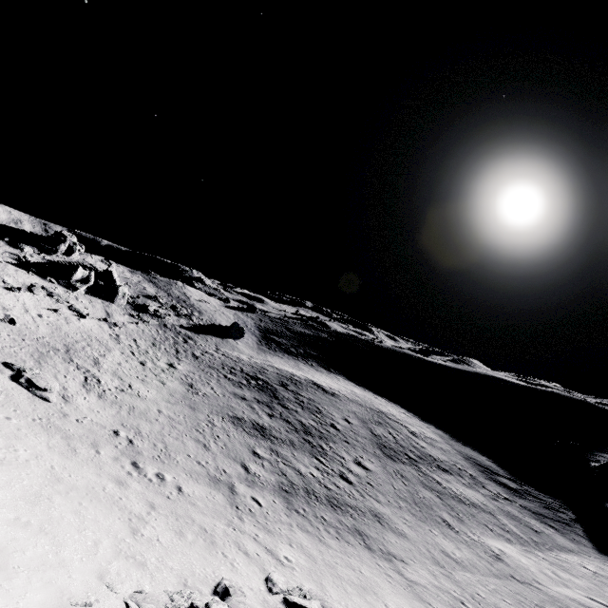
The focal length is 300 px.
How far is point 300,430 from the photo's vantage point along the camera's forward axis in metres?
25.3

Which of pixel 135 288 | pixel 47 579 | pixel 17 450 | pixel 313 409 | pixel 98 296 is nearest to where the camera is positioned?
pixel 47 579

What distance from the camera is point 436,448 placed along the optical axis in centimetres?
3195

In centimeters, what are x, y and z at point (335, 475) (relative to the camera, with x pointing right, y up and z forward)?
(212, -1143, 2027)

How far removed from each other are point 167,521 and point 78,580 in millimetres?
4443

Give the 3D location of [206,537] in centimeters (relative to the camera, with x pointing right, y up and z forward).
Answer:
(-337, -806, 1051)

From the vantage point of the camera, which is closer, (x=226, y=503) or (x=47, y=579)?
(x=47, y=579)

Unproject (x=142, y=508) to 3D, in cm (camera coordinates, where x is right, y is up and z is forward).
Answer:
(-564, -713, 1059)

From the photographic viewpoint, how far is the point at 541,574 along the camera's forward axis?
1659 cm

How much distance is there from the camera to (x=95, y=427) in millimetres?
15000

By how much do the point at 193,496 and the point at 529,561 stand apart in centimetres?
1945

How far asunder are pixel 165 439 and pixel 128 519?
25.3 ft

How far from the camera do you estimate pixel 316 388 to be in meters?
38.9

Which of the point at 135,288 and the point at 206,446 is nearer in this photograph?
the point at 206,446

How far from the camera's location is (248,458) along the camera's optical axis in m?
18.5

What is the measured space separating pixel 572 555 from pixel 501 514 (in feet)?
13.4

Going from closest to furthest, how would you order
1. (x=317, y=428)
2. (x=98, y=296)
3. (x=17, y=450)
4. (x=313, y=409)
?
(x=17, y=450), (x=317, y=428), (x=313, y=409), (x=98, y=296)

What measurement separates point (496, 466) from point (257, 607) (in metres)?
33.6

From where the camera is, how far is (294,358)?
55.7 m

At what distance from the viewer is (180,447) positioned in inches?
658

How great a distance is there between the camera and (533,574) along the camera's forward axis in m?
16.4

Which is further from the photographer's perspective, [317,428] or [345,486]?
[317,428]

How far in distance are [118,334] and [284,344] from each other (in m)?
34.9
